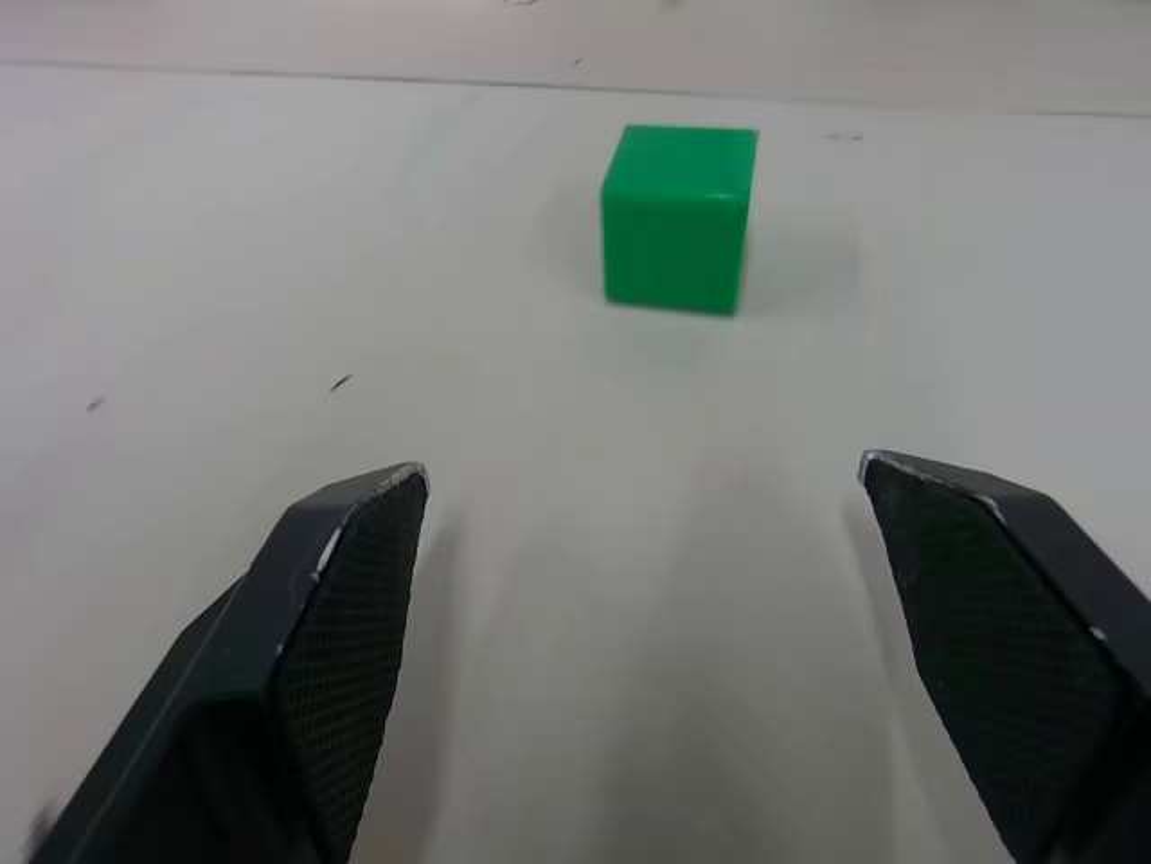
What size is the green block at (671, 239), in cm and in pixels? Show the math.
Physical span ~ 3.9 cm
Edges: (663, 308), (684, 127)
Span in pixels = sqrt((684 - 663)**2 + (308 - 127)**2) = 182 px
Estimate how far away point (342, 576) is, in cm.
7.0
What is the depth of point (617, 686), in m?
0.097
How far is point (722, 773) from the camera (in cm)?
8.5
